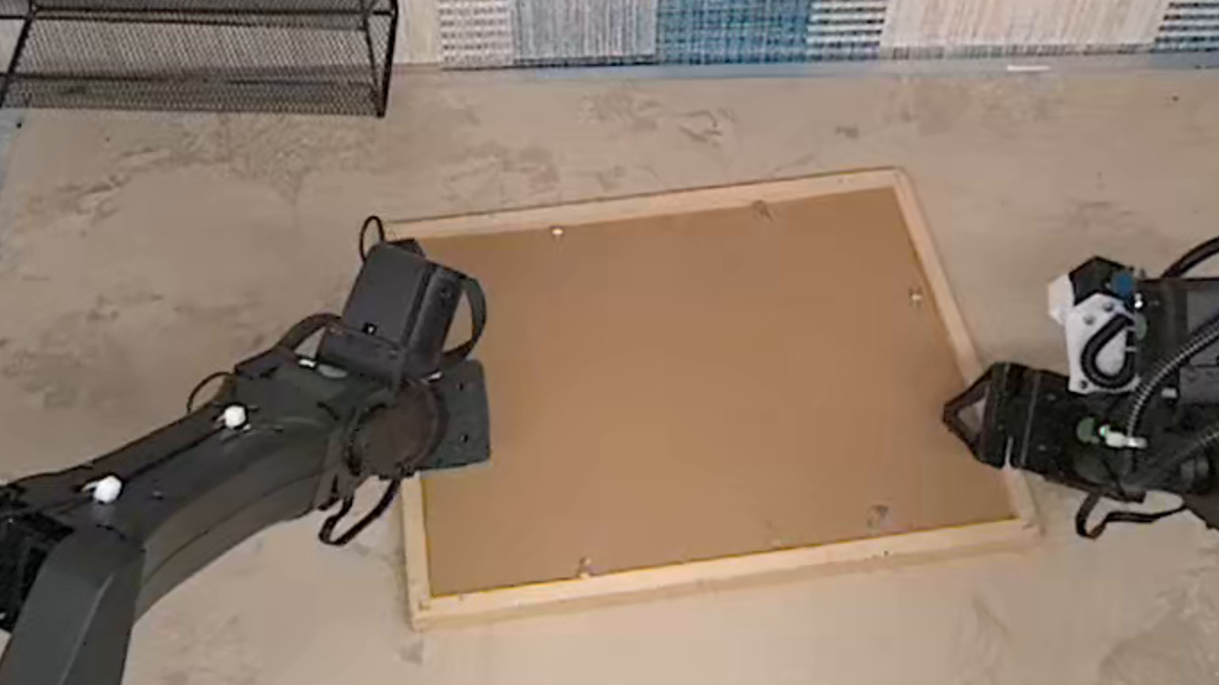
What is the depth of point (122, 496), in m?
0.534
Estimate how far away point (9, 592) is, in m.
0.515
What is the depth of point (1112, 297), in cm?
86.9
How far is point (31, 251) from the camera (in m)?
1.122
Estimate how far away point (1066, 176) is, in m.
1.156
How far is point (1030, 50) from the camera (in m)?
1.272
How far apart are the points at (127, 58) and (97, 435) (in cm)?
38.9
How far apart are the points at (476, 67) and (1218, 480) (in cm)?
76.0
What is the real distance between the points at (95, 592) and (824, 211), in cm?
77.4
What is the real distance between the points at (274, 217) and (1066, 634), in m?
0.688
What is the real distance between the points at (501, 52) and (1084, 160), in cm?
52.6
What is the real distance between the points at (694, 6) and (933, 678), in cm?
61.0
